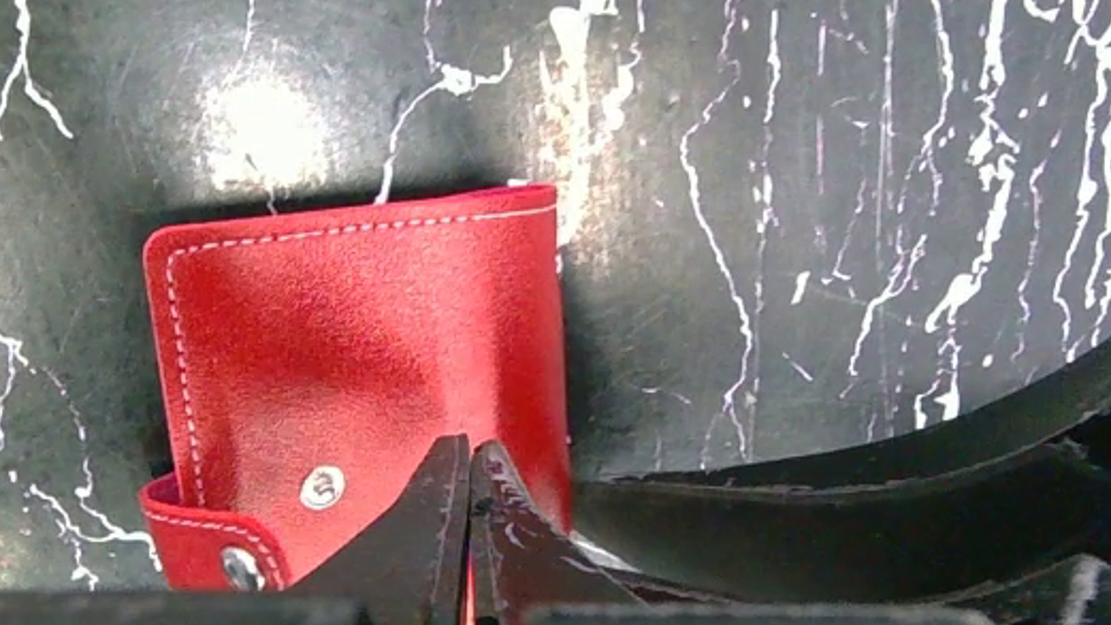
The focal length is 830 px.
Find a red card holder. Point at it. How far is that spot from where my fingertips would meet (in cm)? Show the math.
Where the fingertips would meet: pixel (467, 459), depth ≈ 14.9 cm
Red card holder: pixel (340, 338), depth ≈ 15.0 cm
Ahead = object depth − fingertip depth = 15.0 − 14.9 = 0.1 cm
Right of the fingertips ≈ -2.3 cm
Down from the fingertips ≈ -2.2 cm
Distance = √(ahead² + right² + down²) = √(0.1² + (-2.3)² + (-2.2)²) = 3.2 cm
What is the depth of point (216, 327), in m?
0.138
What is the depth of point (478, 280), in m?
0.159
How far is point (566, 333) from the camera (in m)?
0.192
